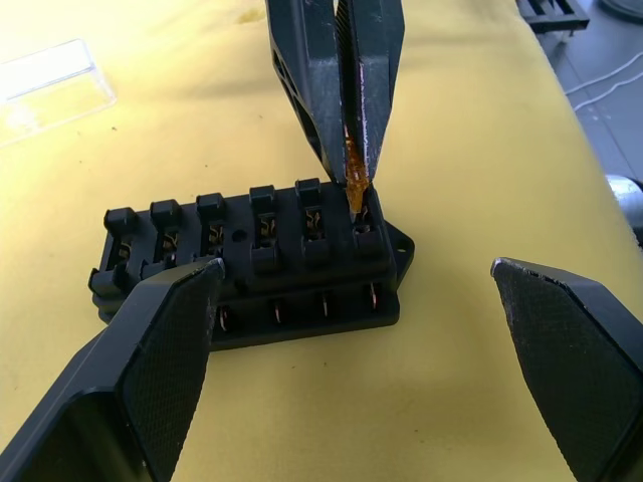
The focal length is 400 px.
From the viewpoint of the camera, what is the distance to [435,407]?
0.374ft

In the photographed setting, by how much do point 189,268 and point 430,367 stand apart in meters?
0.078

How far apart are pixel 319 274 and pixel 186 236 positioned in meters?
0.043

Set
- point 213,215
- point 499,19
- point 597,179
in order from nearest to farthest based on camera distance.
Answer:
point 213,215, point 597,179, point 499,19

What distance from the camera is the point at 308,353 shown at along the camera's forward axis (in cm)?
13.0

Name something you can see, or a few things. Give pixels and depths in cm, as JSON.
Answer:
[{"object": "fuse box", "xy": [251, 261], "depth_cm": 11.1}]

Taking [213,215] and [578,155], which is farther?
[578,155]

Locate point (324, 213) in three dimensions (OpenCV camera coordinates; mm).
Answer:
(1, -8, 123)

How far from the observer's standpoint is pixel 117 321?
0.215 feet

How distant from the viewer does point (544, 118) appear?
0.614 feet

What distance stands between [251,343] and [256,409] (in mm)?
20

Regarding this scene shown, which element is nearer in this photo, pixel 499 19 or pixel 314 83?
pixel 314 83

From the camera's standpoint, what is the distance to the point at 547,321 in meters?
0.079

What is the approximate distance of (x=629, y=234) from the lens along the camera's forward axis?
0.483ft

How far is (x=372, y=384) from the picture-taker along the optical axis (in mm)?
121

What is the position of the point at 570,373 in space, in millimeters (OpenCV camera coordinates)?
(46, 25, 72)

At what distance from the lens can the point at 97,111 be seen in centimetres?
21.6

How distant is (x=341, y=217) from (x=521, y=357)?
61 millimetres
